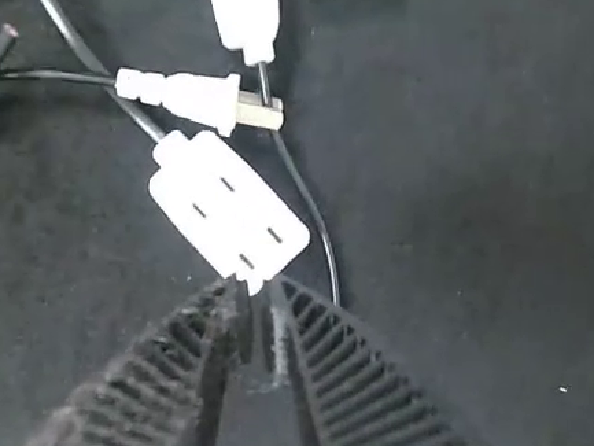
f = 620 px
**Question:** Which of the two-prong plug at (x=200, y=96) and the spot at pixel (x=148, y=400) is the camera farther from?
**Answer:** The two-prong plug at (x=200, y=96)

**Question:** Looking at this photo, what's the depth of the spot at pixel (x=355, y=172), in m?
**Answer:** About 0.219 m

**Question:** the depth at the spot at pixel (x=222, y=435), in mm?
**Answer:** About 218 mm

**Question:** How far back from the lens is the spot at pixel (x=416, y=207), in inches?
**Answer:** About 8.7 in

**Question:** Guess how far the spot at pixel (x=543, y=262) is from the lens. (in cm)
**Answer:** About 22.8 cm

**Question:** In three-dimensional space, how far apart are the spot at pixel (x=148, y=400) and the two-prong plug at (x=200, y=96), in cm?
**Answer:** About 11.9 cm

